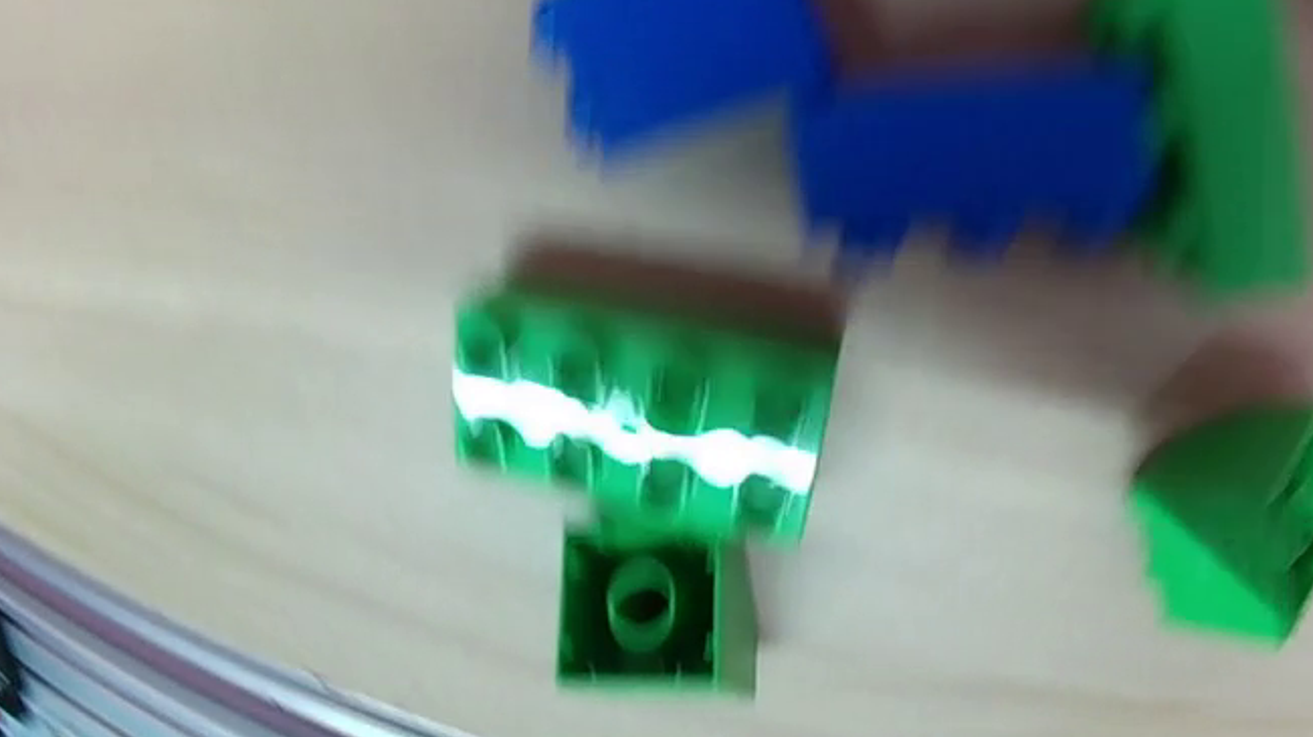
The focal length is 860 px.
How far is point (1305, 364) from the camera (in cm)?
11.9
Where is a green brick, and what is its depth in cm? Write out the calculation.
Position in the image: (689, 425)
Opposite edges: (453, 381), (817, 454)
Apparent span = sqrt((817 - 453)^2 + (454 - 381)^2) = 371 px
Actual span ≈ 6.1 cm
Depth = focal length * actual span / apparent span = 860 * 6.1 / 371 = 14.1 cm
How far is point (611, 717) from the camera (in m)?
0.190
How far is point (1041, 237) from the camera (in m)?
0.126
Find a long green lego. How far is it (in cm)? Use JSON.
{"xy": [1194, 11], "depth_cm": 8.0}
